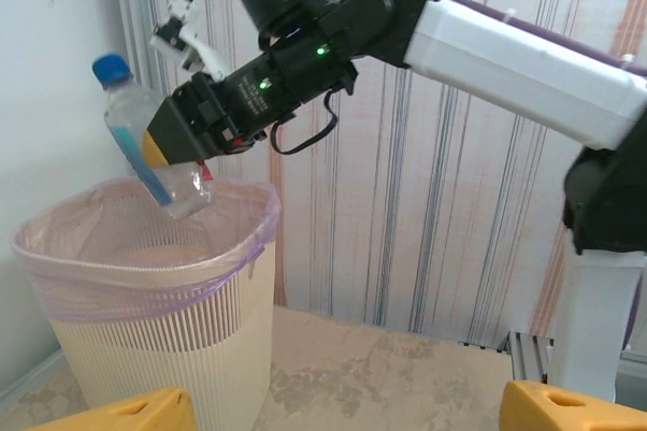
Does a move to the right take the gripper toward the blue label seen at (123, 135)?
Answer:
nope
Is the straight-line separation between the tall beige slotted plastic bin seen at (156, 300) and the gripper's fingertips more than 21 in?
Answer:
nope
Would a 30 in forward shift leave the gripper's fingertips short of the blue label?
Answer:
nope
